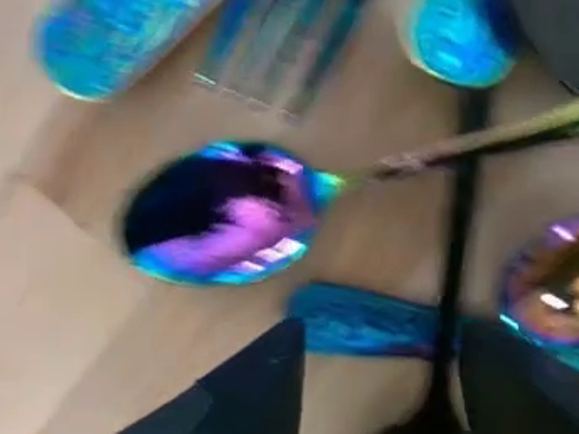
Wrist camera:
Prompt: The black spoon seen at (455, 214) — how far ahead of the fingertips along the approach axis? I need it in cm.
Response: 1.6 cm

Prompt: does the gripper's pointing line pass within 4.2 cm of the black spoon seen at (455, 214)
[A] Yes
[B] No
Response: A

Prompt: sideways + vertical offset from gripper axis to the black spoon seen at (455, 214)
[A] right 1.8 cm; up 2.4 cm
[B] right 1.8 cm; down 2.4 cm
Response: A

